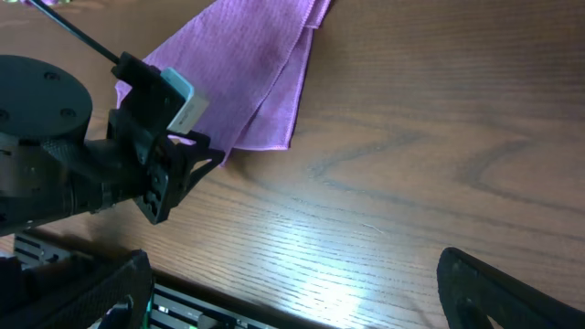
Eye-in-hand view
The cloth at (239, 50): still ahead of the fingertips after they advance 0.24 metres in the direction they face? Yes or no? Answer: yes
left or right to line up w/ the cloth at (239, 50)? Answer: left
